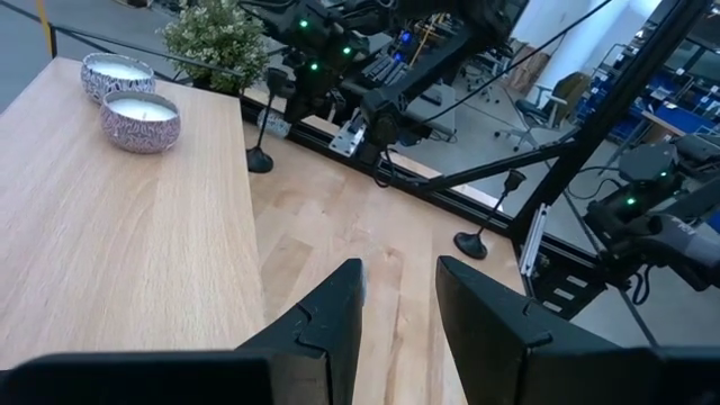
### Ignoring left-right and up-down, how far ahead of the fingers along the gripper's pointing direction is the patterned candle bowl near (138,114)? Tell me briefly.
Around 23.3 cm forward.

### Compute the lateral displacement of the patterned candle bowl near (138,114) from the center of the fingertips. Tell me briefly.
Maybe 21.0 cm to the left.

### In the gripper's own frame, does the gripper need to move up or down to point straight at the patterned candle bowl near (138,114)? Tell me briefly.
Move the gripper up.

